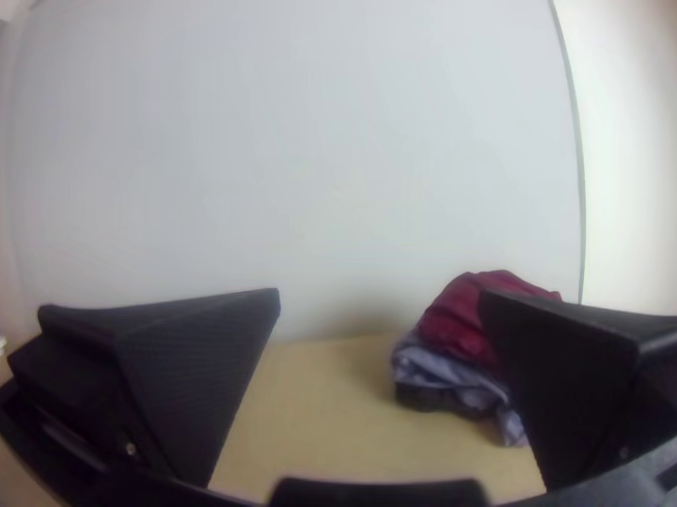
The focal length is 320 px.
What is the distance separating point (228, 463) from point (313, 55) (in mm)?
710

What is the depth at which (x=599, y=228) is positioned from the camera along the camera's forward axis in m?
0.64

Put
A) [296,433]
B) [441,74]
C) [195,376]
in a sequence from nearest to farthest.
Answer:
[195,376]
[296,433]
[441,74]

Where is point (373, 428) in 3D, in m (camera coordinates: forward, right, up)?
(0.344, 0.035, -0.211)

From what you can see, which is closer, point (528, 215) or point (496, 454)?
point (496, 454)

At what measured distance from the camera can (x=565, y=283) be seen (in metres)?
0.68

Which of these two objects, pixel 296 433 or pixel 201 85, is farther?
pixel 201 85

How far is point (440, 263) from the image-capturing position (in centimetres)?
67.5

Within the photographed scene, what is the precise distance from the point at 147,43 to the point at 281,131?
46.4 cm

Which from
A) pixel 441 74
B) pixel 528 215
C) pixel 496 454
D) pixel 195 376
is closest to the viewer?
pixel 195 376

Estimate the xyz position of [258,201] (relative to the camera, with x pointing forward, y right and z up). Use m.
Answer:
(0.657, -0.170, 0.105)

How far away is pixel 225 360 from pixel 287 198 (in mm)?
598

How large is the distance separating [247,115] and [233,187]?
15.5 cm

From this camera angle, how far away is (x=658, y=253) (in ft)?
2.11

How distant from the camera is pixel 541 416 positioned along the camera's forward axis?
0.06m

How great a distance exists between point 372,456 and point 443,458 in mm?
74

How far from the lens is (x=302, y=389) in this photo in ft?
1.46

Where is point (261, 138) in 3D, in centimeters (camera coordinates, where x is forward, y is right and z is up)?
(62.5, -16.3, 23.2)

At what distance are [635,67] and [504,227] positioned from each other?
0.69 metres

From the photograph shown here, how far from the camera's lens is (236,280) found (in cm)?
69.9

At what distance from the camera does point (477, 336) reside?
0.33 m

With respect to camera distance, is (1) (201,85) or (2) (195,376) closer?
(2) (195,376)

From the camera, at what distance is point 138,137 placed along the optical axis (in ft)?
2.07
